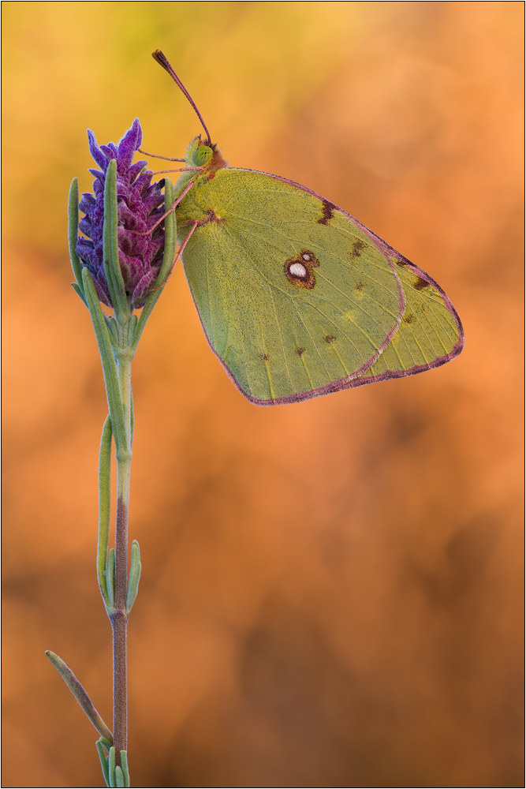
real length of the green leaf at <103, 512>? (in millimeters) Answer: approximately 16 mm
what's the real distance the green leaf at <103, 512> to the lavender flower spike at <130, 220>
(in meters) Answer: approximately 0.024 m
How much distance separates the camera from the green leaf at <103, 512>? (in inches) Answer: approximately 2.3 in
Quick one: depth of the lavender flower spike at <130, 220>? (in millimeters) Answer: approximately 56 mm
